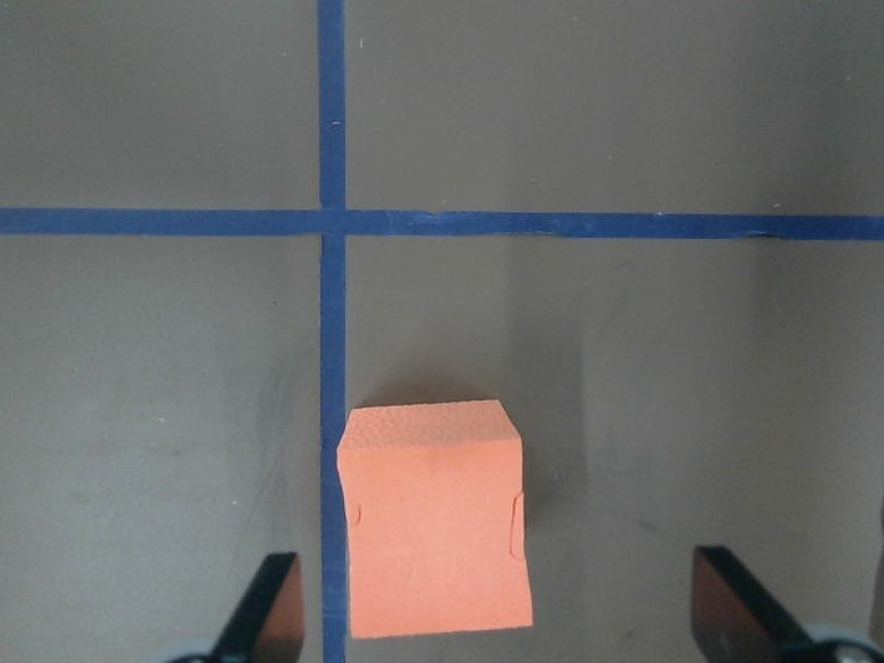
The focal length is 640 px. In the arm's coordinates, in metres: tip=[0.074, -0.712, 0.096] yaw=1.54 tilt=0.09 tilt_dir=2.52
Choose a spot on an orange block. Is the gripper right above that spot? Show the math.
Orange block: pixel (431, 473)
Going straight down, the gripper lands at: (477, 511)
Offset right in the image ≈ -0.014 m
Offset up in the image ≈ 0.013 m
Image right, in the arm's axes = (cos(yaw), sin(yaw)) = (cos(1.54), sin(1.54)) = (0.031, 1.000)
Image up, in the arm's axes = (-sin(yaw), cos(yaw)) = (-1.000, 0.031)
Move = offset right * image right + offset up * image up = -0.014 * (0.031, 1.000) + 0.013 * (-1.000, 0.031) = (-0.013, -0.014) m
Target = tip + move = (0.074, -0.712) + (-0.013, -0.014) = (0.061, -0.726) m
Length of the move = sqrt((-0.013)^2 + (-0.014)^2) = 0.019 m
Lined up (within 0.02 m)? 0.019 < 0.02, so yes
